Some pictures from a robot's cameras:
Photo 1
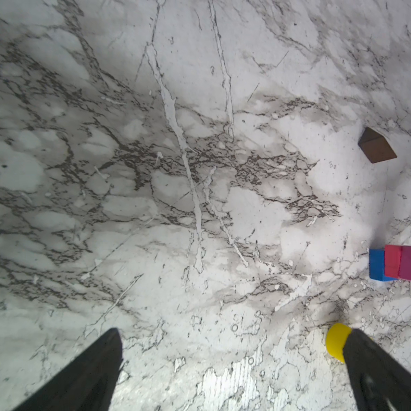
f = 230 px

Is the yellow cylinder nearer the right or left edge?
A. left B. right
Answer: B
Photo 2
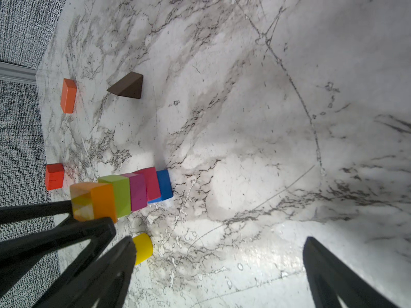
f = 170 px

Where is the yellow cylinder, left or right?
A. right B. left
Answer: B
